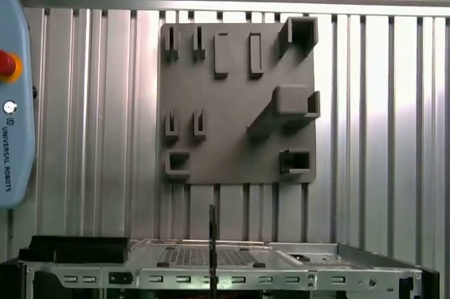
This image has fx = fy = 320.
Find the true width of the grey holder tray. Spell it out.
twenty centimetres
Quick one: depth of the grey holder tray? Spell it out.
forty-two centimetres
